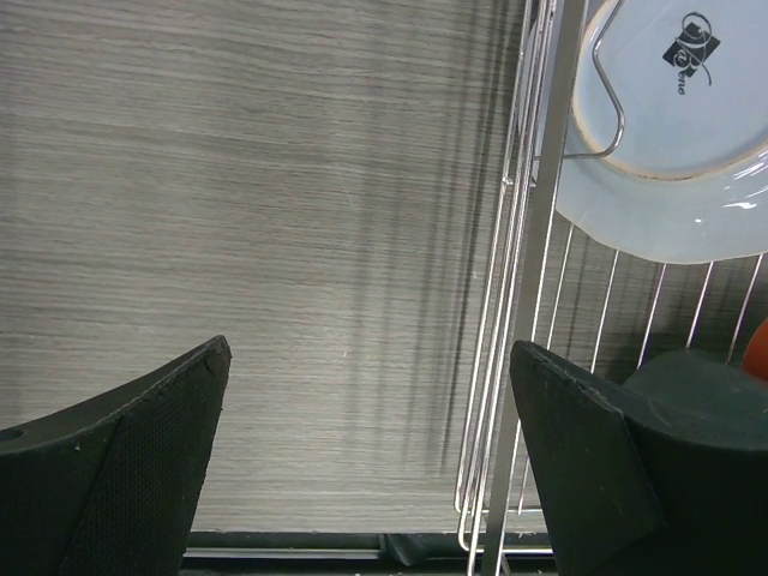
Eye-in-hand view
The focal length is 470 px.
> to avoid bumping into the plate at column 678, row 197, should the gripper go left or right?
left
> Suppose the gripper extends 0.2 meters forward. Do the fingertips end up beyond the point level with the dish rack at column 617, row 324? Yes or no?
Yes.
> For reaching the dish rack at column 617, row 324, does the plate at column 678, row 197 go up or down in the picture?
down
> which way do i move the gripper sideways to line up with the dish rack at column 617, row 324?
right
> Benchmarked against the dish rack at column 617, row 324, is the plate at column 678, row 197 farther or closer from the viewer's standpoint?
closer
